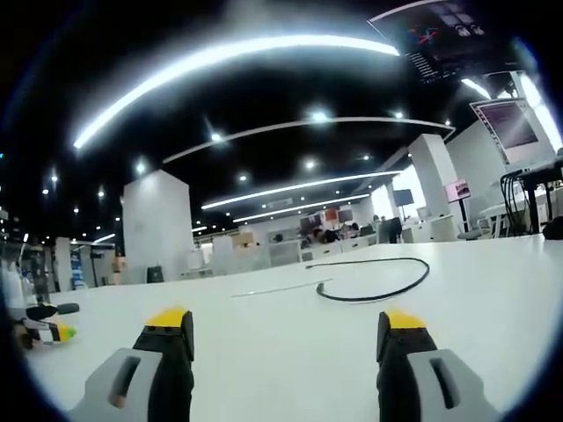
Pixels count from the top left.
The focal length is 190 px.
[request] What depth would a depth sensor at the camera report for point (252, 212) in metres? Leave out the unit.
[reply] 5.36
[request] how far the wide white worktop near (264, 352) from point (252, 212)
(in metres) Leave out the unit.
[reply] 5.28
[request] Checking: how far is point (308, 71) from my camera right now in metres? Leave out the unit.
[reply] 1.79
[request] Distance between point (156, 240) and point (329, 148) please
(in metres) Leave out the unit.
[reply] 3.82
